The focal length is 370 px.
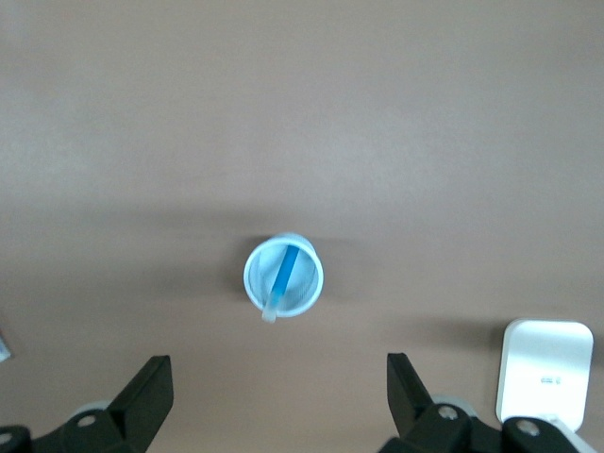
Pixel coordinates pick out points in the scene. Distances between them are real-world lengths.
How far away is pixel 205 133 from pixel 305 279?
0.241 metres

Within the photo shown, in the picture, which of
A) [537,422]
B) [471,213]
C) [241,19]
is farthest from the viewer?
[471,213]

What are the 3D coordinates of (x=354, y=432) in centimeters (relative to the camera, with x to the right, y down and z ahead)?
(7.5, 30.6, 54.2)

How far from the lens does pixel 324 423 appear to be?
0.540 meters

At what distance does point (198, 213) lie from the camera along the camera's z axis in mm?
502

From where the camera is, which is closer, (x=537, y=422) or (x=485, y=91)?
(x=537, y=422)

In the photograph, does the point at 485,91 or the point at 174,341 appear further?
the point at 174,341

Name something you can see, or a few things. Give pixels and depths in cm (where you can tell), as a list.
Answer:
- white box (546, 369): 51.1 cm
- blue cup (307, 289)

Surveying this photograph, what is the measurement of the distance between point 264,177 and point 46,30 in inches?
13.47

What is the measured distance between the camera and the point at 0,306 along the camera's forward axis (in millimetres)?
515

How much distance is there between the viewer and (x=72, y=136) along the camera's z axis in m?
0.489

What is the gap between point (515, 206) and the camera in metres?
0.504

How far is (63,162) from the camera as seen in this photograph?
49.3 cm

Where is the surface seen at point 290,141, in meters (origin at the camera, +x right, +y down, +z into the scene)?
(-0.019, -0.117, 0.492)

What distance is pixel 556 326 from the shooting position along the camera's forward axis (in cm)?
50.8

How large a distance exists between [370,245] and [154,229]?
0.301 meters

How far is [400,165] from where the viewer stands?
19.55 inches

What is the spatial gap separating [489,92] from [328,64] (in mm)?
218
